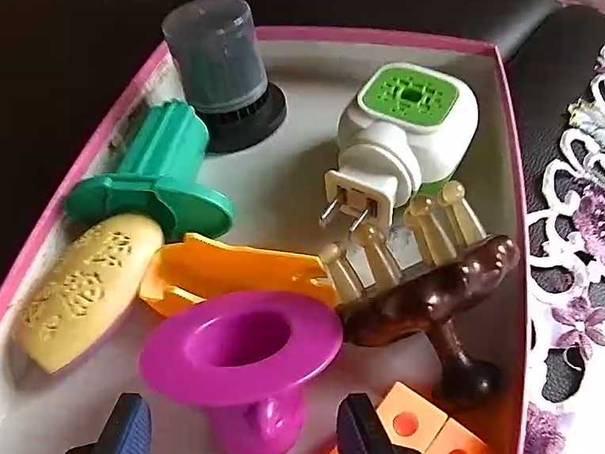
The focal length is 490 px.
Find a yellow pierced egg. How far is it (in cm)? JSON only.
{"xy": [88, 298], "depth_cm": 17.6}
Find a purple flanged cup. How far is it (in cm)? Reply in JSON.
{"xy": [245, 345], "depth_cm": 14.9}
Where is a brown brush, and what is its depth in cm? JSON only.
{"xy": [434, 298], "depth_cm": 11.9}
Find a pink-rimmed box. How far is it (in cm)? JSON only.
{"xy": [6, 295], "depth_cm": 18.4}
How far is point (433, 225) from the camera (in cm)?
13.0
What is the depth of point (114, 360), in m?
0.19
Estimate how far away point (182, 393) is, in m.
0.12
